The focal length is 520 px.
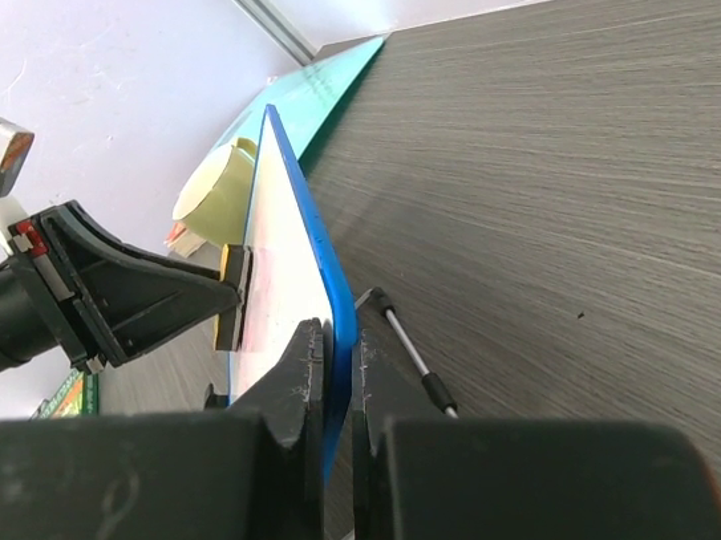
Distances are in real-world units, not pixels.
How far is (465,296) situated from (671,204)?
120 millimetres

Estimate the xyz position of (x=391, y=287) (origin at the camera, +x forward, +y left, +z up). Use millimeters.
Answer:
(378, -22, -12)

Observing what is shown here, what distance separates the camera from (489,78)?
43.4 cm

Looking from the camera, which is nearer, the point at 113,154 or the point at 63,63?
the point at 63,63

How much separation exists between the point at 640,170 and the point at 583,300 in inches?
3.20

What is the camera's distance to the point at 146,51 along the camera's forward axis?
76.4cm

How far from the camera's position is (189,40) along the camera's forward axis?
788 millimetres

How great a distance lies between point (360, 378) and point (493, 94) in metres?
0.369

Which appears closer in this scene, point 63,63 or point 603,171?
point 603,171

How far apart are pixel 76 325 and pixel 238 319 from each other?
0.316ft

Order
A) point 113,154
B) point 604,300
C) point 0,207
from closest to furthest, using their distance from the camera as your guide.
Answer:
point 604,300
point 0,207
point 113,154

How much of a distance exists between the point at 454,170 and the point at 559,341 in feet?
0.591

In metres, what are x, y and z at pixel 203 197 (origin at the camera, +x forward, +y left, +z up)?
(0.417, 0.126, 0.059)

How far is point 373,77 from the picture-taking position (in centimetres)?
60.5

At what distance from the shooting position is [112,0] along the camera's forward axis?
726 millimetres

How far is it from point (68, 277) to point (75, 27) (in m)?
0.588

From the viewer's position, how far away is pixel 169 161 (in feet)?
2.689

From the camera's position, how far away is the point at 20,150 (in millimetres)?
295

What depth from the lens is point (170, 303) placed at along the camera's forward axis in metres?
0.325

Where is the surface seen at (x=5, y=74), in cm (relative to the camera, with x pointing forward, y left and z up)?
(69.2, 48.0, 26.5)

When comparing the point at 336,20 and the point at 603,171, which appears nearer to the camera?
the point at 603,171

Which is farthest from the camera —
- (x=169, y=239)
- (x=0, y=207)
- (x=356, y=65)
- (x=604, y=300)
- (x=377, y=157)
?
(x=169, y=239)

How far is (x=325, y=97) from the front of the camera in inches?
24.92
